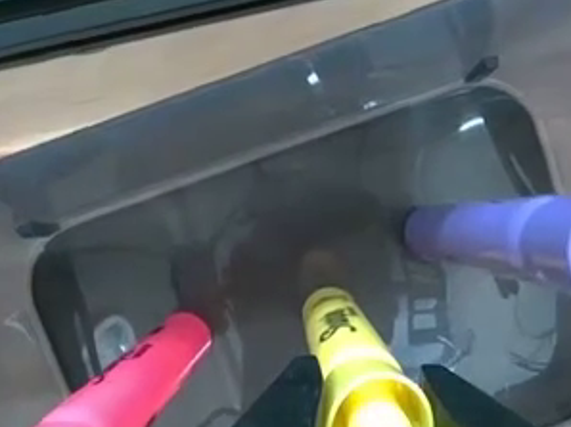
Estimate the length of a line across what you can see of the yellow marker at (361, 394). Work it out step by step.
Physical size ≈ 1.4 cm
Endpoints: (325, 401), (415, 386)
Size in the image = √((415 - 325)² + (401 - 386)²) = 91 px
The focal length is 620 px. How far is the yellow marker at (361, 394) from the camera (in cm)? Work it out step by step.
Depth = focal length × physical size / size in the image = 620 × 1.4 / 91 = 9.5 cm
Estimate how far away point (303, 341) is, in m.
0.21
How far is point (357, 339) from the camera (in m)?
0.11
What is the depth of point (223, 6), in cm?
18.5
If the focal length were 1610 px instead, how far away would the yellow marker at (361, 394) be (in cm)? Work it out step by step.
Depth = focal length × physical size / size in the image = 1610 × 1.4 / 91 = 24.8 cm
